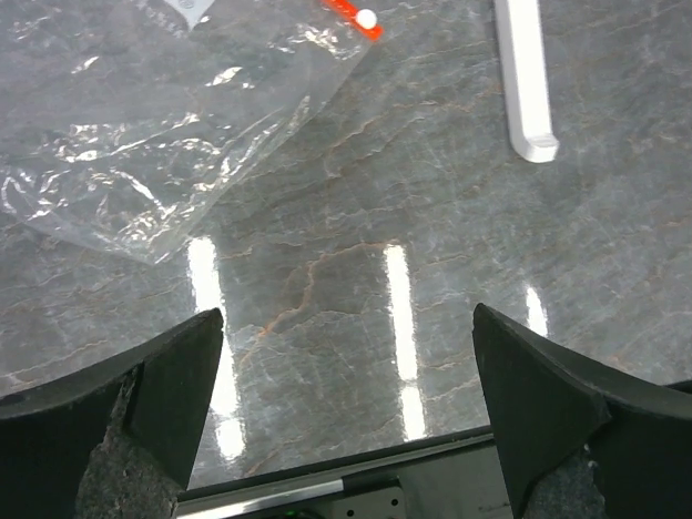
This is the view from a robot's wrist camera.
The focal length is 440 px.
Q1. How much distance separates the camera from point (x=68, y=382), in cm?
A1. The camera is 8.6 centimeters from point (x=68, y=382).

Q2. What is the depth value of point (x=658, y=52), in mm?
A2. Estimated at 418 millimeters.

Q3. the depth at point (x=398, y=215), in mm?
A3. It's roughly 372 millimeters from the lens.

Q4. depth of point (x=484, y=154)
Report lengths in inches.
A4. Roughly 15.2 inches from the viewpoint.

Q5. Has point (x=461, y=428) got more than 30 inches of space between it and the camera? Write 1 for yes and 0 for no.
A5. 0

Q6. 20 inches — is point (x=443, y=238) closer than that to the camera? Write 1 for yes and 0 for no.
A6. 1

